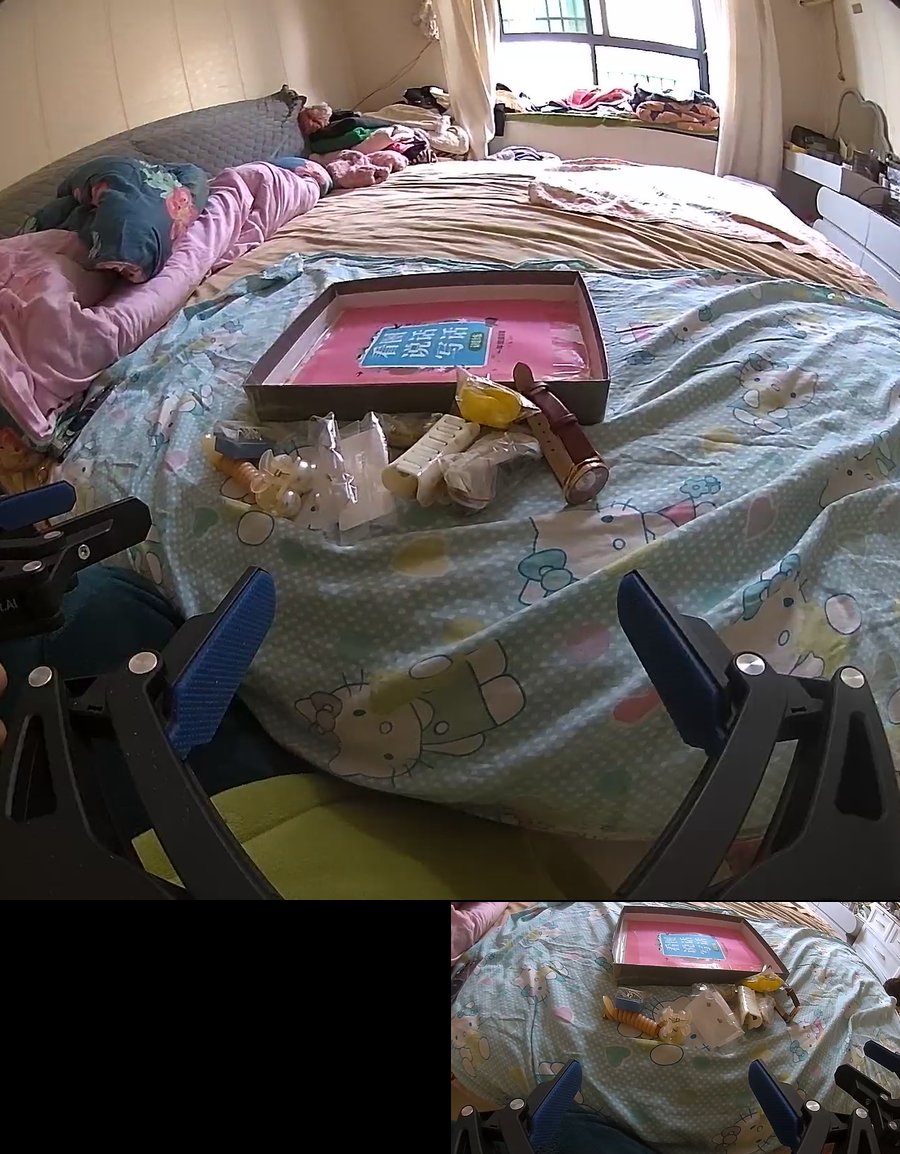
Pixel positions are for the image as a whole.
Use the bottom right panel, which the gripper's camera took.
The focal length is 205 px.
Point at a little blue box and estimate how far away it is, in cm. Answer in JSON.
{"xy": [629, 999], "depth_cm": 23.6}
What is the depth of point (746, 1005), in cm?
25.0
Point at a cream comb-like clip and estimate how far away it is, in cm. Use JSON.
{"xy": [749, 1005], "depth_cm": 24.9}
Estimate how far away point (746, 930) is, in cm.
45.1
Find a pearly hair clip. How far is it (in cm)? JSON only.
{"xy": [674, 1024], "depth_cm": 23.4}
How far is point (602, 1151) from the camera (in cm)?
14.7
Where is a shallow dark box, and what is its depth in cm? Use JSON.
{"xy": [697, 979], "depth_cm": 30.0}
